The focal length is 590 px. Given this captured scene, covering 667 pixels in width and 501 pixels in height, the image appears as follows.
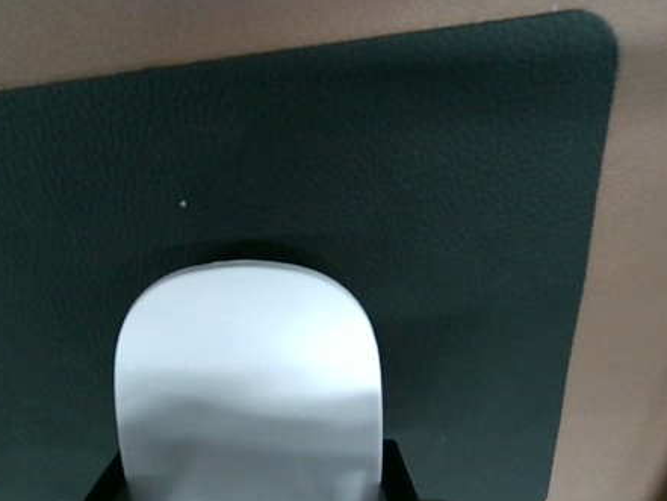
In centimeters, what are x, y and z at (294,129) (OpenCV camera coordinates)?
(-0.8, -2.4, 11.8)

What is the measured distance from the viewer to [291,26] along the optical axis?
0.108 meters

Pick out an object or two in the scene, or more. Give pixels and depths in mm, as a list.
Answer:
- white mouse (247, 415): 126 mm

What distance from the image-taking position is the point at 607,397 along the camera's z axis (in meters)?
0.170

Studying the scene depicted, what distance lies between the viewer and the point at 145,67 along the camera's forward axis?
110 mm

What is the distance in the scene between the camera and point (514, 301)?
148 millimetres

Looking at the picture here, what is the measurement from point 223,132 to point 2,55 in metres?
0.044

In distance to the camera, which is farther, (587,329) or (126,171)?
(587,329)

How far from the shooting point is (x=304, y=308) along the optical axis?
12.1 centimetres

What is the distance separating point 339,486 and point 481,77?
9.3 centimetres

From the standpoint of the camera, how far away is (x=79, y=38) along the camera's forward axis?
10.6cm

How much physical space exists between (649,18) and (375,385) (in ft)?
0.292

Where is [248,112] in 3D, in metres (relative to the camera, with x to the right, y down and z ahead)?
(-0.017, -0.027, 0.116)

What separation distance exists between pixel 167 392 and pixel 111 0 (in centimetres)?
7.8

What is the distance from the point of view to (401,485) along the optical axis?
0.133 metres

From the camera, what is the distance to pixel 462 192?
0.130 metres

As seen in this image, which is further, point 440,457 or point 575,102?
point 440,457

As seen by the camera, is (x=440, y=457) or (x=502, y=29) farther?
(x=440, y=457)
